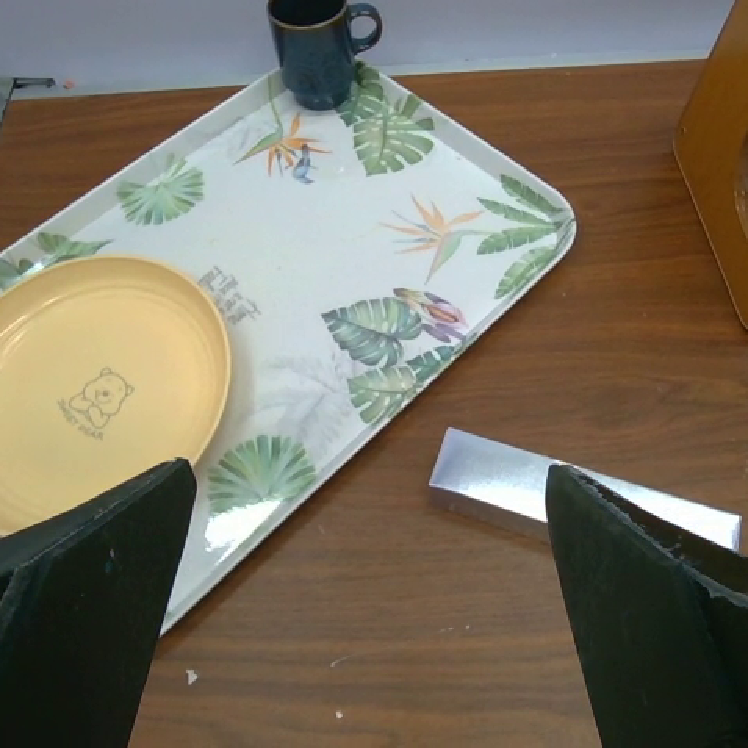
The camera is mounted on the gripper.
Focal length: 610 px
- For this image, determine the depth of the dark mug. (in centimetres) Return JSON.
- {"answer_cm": 46.8}
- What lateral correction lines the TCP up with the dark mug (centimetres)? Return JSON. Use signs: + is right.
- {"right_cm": -5.4}
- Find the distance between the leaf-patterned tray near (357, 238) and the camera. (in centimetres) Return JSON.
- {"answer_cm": 46.4}
